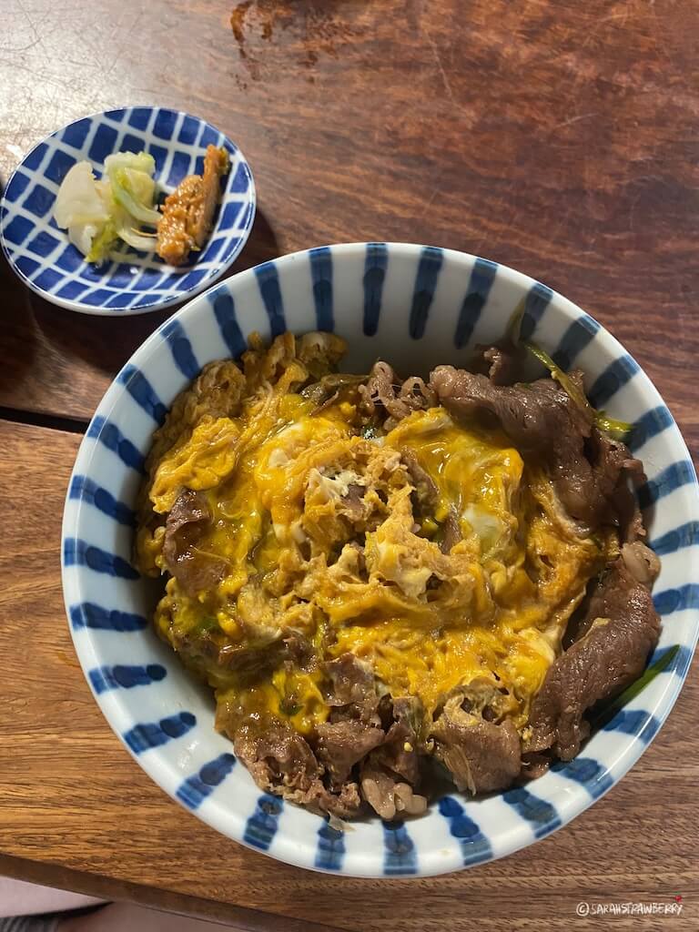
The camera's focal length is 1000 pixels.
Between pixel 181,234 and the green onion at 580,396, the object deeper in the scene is pixel 181,234.
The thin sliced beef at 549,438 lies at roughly twenty-six centimetres from the camera.
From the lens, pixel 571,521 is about twenty-seven centimetres away.
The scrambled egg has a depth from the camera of twenty-five centimetres.
